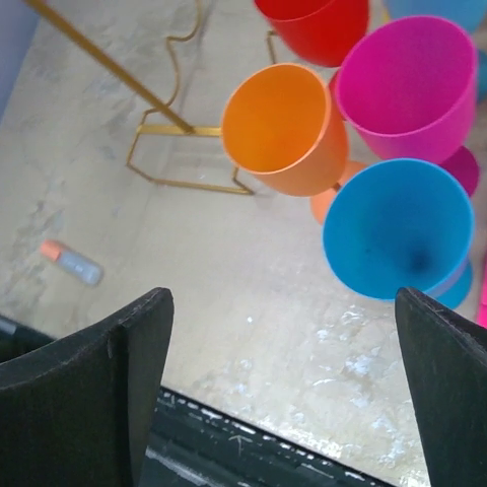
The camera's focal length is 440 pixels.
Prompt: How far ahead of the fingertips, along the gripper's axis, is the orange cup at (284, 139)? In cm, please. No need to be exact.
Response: Close to 21 centimetres.

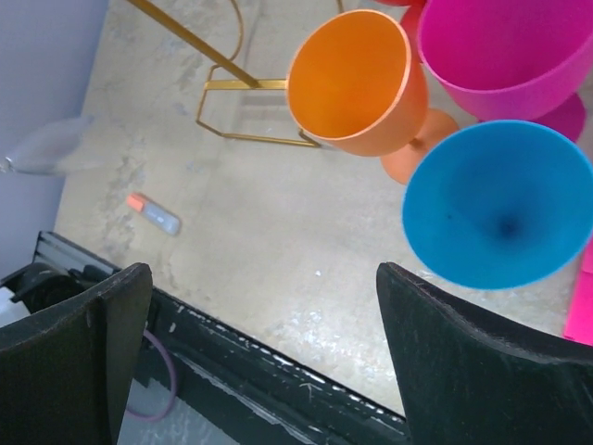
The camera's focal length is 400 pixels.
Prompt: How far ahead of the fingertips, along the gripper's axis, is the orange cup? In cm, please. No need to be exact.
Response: Close to 19 centimetres.

